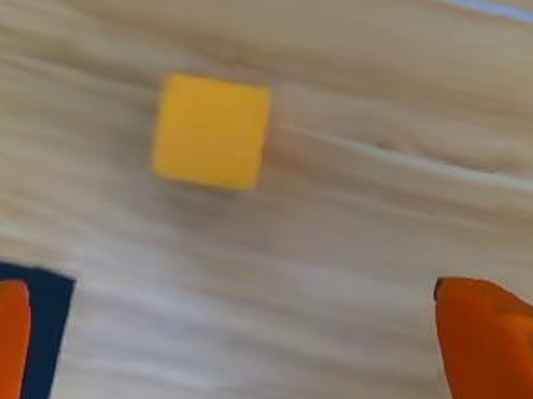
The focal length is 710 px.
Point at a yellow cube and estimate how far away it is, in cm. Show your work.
Pixel: (210, 132)
Endpoints: (156, 123), (265, 141)
Apparent size = √((265 - 156)² + (141 - 123)²) = 110 px
Real size ≈ 4.1 cm
Depth = focal length × real size / apparent size = 710 × 4.1 / 110 = 26.5 cm
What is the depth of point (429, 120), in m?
0.301
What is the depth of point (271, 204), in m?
0.308
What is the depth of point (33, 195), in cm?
31.0
